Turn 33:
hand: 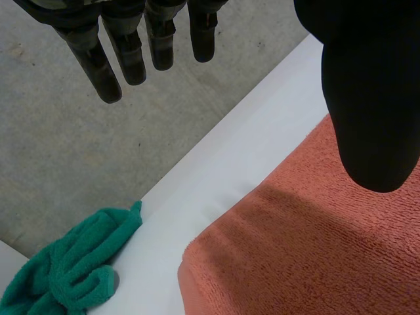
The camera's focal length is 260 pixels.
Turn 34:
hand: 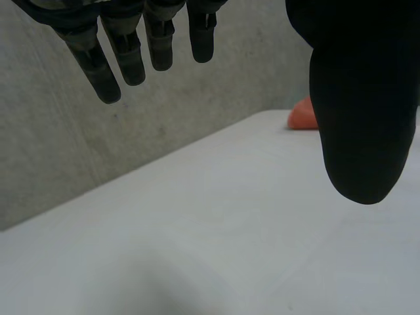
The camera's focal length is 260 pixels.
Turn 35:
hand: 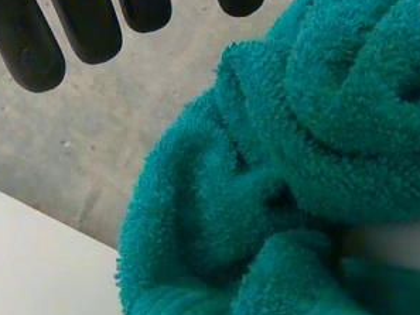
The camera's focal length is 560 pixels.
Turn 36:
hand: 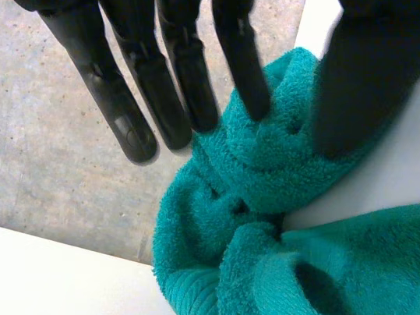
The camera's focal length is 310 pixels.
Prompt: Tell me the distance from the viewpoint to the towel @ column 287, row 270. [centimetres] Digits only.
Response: 9.5

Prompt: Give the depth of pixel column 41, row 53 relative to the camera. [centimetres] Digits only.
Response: 44.1

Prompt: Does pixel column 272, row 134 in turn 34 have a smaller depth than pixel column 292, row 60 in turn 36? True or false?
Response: false

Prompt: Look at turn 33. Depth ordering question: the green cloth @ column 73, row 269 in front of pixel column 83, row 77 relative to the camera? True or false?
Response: true

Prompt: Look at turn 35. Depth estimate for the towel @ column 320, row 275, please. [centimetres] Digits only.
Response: 18.0

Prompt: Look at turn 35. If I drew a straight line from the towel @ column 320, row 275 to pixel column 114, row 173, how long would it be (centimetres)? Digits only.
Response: 28.5

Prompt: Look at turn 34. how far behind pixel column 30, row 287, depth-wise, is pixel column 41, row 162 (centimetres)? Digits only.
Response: 23.0

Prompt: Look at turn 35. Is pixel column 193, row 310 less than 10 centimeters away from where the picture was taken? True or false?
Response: false

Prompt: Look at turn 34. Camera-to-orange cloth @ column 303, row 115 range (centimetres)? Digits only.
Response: 64.7

